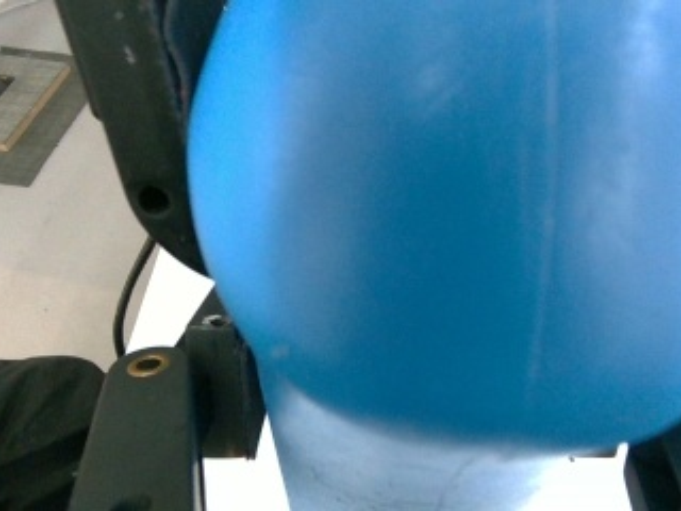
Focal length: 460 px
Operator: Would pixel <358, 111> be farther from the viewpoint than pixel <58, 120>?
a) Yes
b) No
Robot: b) No
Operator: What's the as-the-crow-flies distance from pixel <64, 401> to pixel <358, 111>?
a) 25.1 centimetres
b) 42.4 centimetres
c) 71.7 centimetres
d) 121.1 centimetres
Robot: b) 42.4 centimetres
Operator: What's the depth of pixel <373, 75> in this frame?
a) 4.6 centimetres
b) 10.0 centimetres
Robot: a) 4.6 centimetres
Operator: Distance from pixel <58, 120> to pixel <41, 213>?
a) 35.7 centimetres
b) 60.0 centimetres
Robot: a) 35.7 centimetres
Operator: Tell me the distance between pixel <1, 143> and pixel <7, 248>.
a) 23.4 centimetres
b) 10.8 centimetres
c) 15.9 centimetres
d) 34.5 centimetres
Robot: d) 34.5 centimetres
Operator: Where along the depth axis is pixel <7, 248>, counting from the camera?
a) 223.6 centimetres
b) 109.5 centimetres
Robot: b) 109.5 centimetres
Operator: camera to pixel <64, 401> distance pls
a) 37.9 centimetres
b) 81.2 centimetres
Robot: a) 37.9 centimetres
